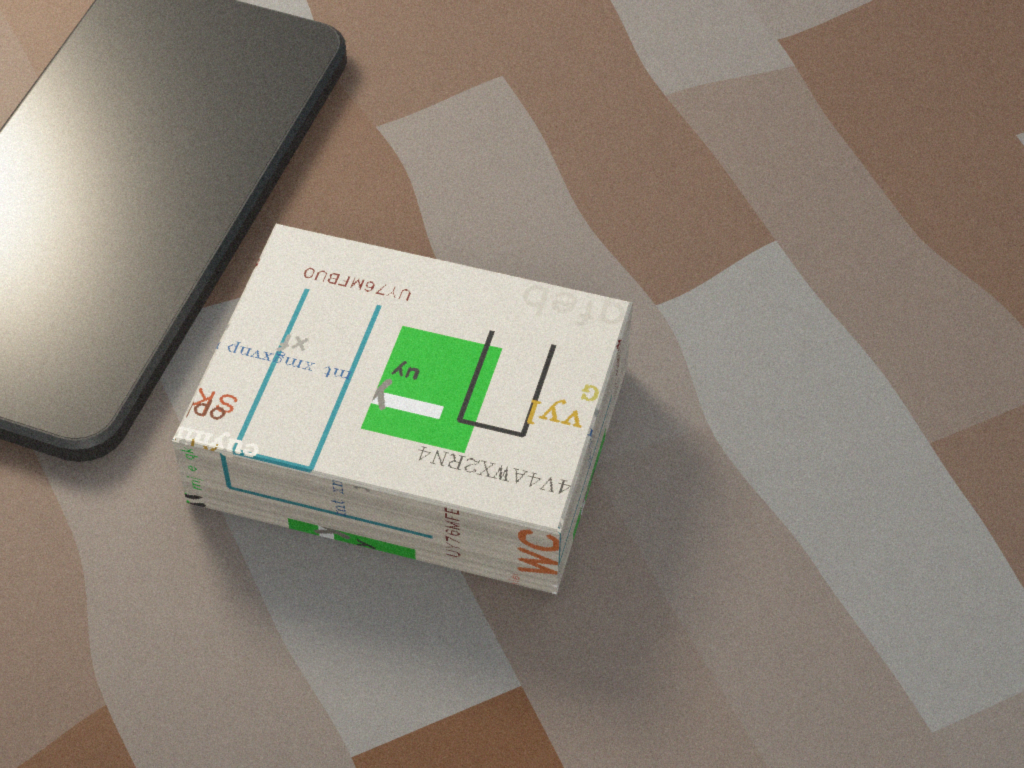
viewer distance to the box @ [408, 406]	422 mm
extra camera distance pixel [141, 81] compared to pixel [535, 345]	75 mm
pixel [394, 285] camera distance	443 mm
